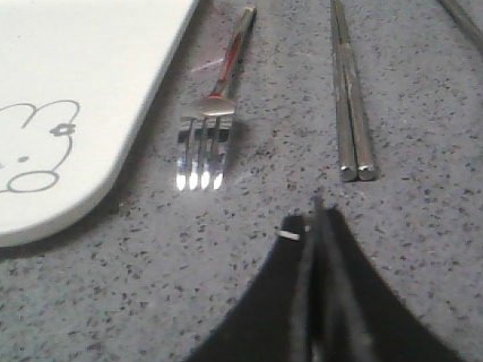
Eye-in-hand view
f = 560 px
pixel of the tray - <49, 71>
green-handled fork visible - N.
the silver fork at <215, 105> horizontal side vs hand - Left.
